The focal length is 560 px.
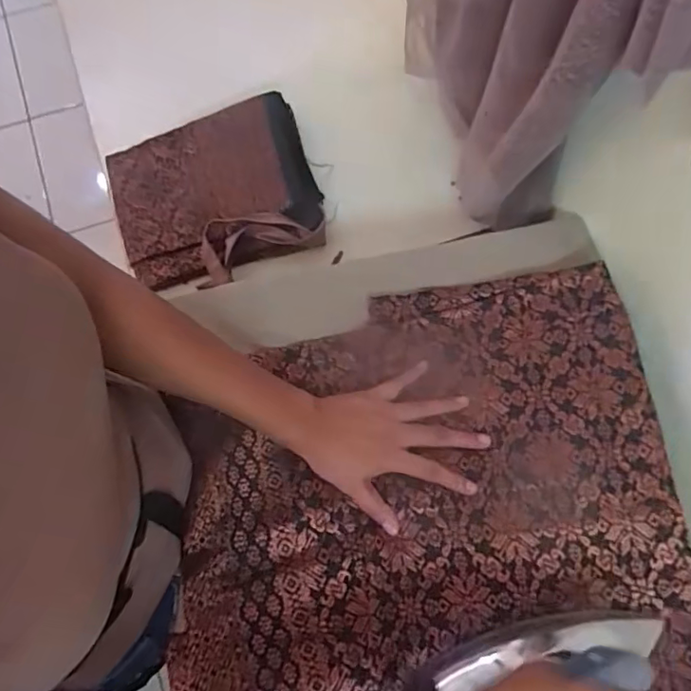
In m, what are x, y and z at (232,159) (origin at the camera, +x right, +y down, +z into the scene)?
(-0.148, -0.242, 0.732)

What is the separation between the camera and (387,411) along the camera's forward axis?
519mm

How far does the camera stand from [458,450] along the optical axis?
20.93 inches

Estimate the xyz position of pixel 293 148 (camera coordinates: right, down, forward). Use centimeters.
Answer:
(-7.0, -26.5, 75.3)

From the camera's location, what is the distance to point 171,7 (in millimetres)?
1069

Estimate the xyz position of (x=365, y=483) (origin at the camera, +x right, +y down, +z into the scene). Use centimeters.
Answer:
(1.8, 12.4, 50.3)

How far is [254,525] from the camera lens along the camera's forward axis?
509mm

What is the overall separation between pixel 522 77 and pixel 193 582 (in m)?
0.554

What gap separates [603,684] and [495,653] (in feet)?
0.373

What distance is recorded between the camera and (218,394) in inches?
17.95

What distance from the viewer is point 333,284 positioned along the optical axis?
0.578 m

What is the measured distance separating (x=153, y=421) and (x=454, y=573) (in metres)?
0.291

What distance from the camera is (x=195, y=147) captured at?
0.739 metres

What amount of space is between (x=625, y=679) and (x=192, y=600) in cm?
33.8

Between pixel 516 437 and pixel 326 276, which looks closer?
pixel 516 437

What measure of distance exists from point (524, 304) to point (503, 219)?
0.526 ft

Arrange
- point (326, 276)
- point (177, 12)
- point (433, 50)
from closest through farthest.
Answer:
point (326, 276) → point (433, 50) → point (177, 12)

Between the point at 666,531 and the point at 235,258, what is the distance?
56.3cm

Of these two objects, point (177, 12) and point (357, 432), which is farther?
point (177, 12)

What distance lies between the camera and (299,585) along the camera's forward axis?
0.488 meters

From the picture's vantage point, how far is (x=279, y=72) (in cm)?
107.8

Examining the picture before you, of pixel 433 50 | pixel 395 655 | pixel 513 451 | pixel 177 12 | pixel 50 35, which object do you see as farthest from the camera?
pixel 50 35
